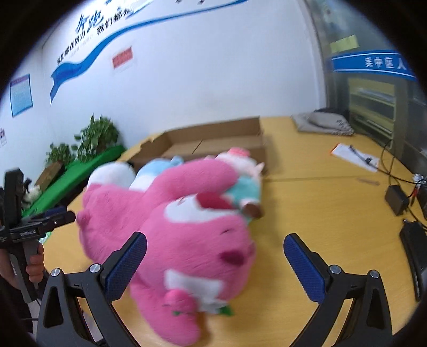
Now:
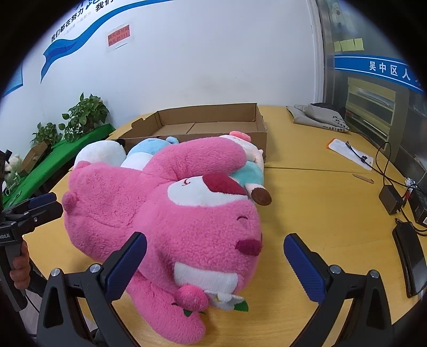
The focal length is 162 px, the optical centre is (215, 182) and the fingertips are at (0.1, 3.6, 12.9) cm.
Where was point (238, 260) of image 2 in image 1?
[223, 268]
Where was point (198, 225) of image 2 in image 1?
[187, 238]
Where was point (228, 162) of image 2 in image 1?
[218, 182]
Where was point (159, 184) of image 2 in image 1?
[160, 203]
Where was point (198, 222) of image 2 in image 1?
[188, 235]
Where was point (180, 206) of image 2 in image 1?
[174, 223]
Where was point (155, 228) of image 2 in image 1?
[152, 241]
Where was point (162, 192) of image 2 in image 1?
[160, 210]
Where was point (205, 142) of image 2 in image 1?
[199, 164]
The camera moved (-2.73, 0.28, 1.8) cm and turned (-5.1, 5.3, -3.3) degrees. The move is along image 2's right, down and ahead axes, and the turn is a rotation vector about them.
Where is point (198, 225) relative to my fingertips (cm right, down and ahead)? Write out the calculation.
Same point in image 1: (187, 238)
Lens distortion: small
With the camera's turn undone = (187, 238) rotated by (5.1, -5.3, 3.3) degrees = (169, 221)
Shift in x = 169 − 198 = -29 px
Pixels from centre = 169 − 215 = -46 px
Depth = (focal length × move right − pixels from centre × move ahead) ÷ shift = (162 × (-2.73) − (-46) × 1.8) ÷ (-29) = (-442.26 − (-82.8)) ÷ (-29) = -359.46 ÷ (-29) = 12.4 cm
Right of the camera = (x − centre x) × depth ÷ focal length = (198 − 215) × 12.4 ÷ 162 = -1.3 cm
Down from the camera = (y − centre y) × depth ÷ focal length = (225 − 182) × 12.4 ÷ 162 = 3.3 cm
Offset = (right, down, depth) − fingertips = (-1.3, 3.3, 12.4) − (0.1, 3.6, 12.9) = (-1.4, -0.3, -0.5) cm
Between the fingers? yes
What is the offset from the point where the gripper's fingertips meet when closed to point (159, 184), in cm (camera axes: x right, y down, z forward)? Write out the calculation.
Same point in image 1: (160, 203)
Lens distortion: small
With the camera's turn undone = (160, 203) rotated by (5.1, -5.3, 3.3) degrees = (142, 185)
Shift in x = 142 − 159 = -17 px
Pixels from centre = 142 − 215 = -73 px
Depth = (focal length × move right − pixels from centre × move ahead) ÷ shift = (162 × (-2.73) − (-73) × 1.8) ÷ (-17) = (-442.26 − (-131.4)) ÷ (-17) = -310.86 ÷ (-17) = 18.3 cm
Right of the camera ≈ -6.6 cm
Down from the camera ≈ 0.2 cm
Offset = (right, down, depth) − fingertips = (-6.6, 0.2, 18.3) − (0.1, 3.6, 12.9) = (-6.7, -3.4, 5.4) cm
Between the fingers? no
